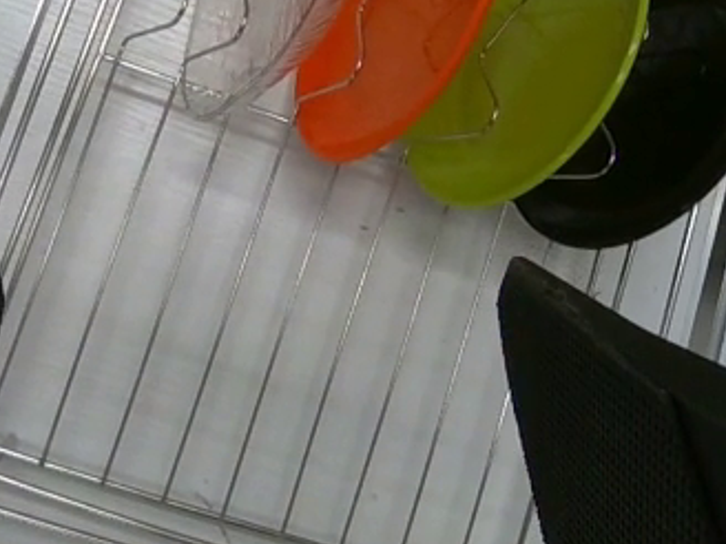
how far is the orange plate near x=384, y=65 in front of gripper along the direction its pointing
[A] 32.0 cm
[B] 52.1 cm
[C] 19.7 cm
C
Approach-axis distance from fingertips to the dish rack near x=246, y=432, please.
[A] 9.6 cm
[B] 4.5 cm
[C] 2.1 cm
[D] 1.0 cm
A
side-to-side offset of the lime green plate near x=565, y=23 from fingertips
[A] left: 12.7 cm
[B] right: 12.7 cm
B
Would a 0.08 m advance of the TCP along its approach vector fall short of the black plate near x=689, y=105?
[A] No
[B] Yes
B
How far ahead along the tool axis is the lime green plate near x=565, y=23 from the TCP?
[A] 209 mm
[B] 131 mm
A
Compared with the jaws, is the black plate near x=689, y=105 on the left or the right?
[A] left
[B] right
B
